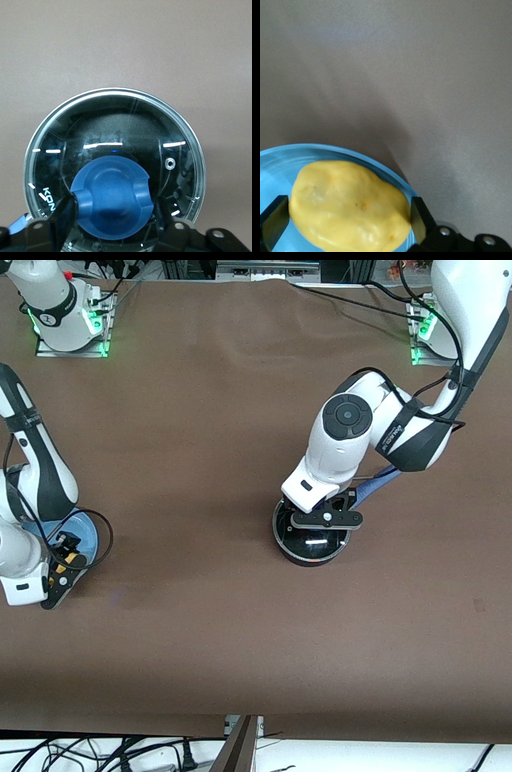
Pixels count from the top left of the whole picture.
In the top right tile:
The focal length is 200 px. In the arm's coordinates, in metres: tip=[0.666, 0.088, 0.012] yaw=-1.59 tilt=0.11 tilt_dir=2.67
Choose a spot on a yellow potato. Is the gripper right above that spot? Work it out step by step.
Yellow potato: at (351, 207)
Where the gripper would land: (351, 200)
Gap right in the image ≈ 0.004 m
Gap up in the image ≈ 0.018 m (measured parallel to the ground, though from here the point appears below the landing spot)
Image right, in the arm's axes = (cos(yaw), sin(yaw)) = (cos(-1.59), sin(-1.59)) = (-0.019, -1.000)
Image up, in the arm's axes = (-sin(yaw), cos(yaw)) = (1.000, -0.019)
Move = gap right × image right + gap up × image up = 0.004 × (-0.019, -1.000) + 0.018 × (1.000, -0.019) = (0.018, -0.004) m
Goal = tip + move = (0.666, 0.088) + (0.018, -0.004) = (0.684, 0.084) m
Distance to move = √(0.018² + (-0.004)²) = 0.018 m
Lined up (within 0.02 m)? 0.018 < 0.02, so yes
